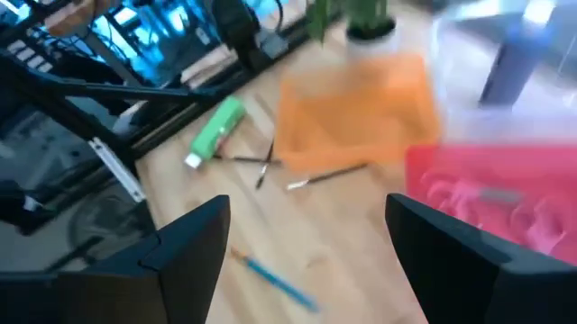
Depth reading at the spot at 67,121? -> Roughly 53.2 cm.
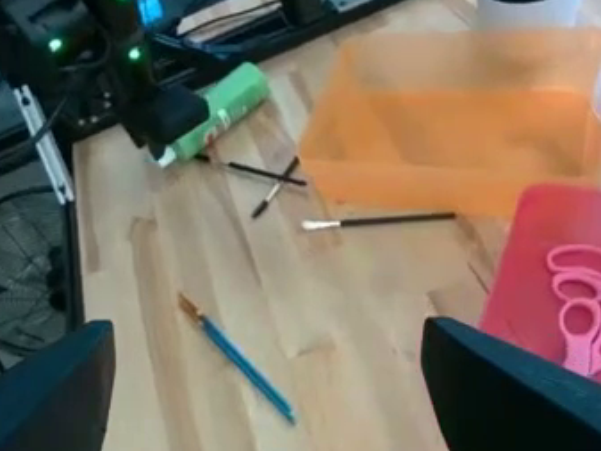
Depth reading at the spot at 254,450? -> Roughly 45.8 cm.
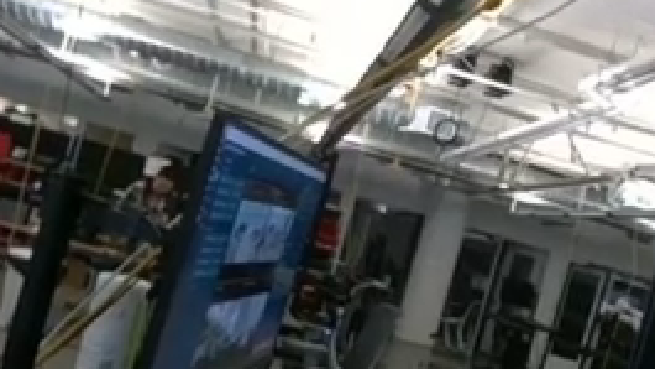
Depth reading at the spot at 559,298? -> Roughly 537.2 cm.
